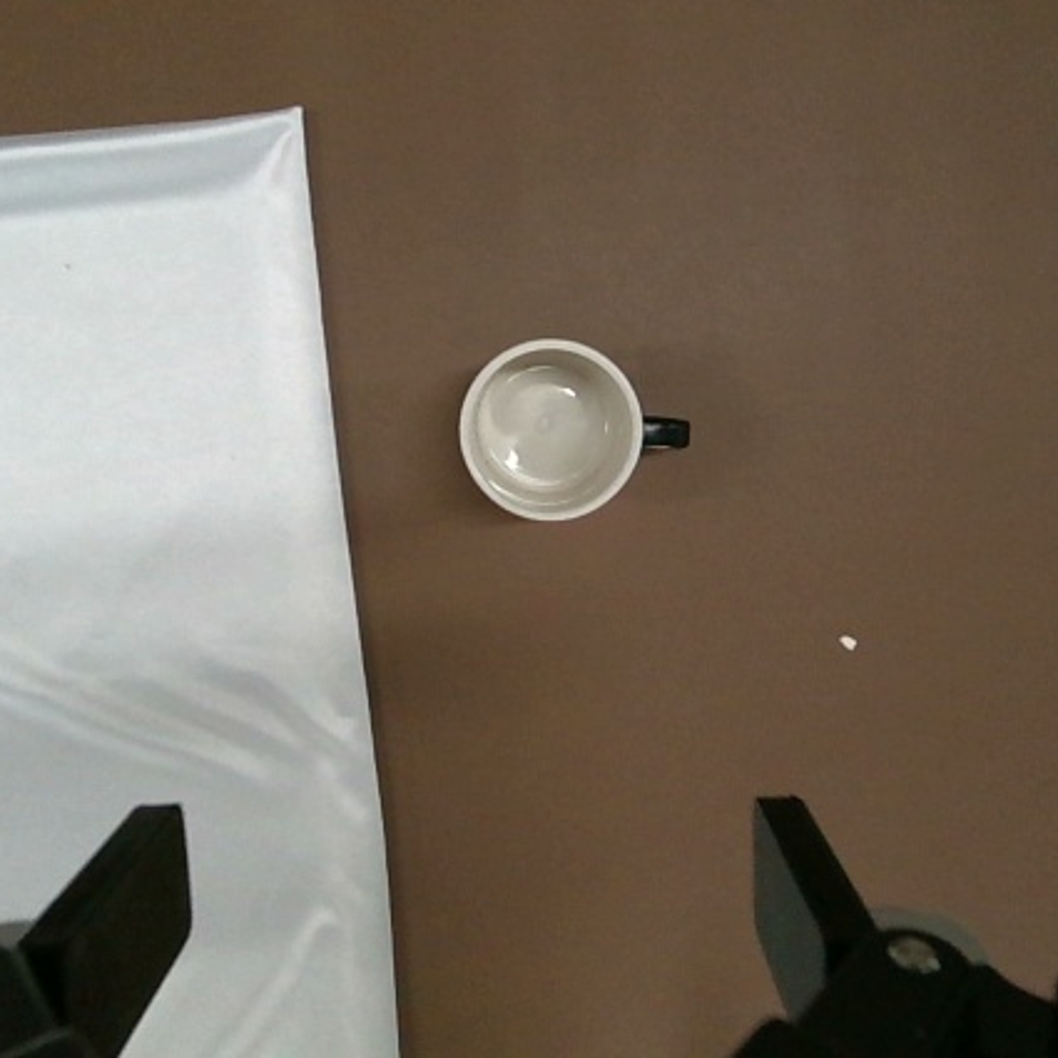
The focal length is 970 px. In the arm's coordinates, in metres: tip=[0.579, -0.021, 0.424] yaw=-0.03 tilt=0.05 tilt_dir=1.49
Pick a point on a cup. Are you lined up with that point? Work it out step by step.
Cup: at (556, 434)
Spot straight below the gripper: (510, 516)
Gap right in the image ≈ 0.028 m
Gap up in the image ≈ 0.051 m
Image right, in the arm's axes = (cos(yaw), sin(yaw)) = (cos(-0.03), sin(-0.03)) = (1.000, -0.030)
Image up, in the arm's axes = (-sin(yaw), cos(yaw)) = (0.030, 1.000)
Move = gap right × image right + gap up × image up = 0.028 × (1.000, -0.030) + 0.051 × (0.030, 1.000) = (0.030, 0.050) m
New position = tip + move = (0.579, -0.021) + (0.030, 0.050) = (0.609, 0.029) m
Length of the move = √(0.030² + 0.050²) = 0.058 m
Lined up (within 0.02 m)? 0.058 ≥ 0.02, so no
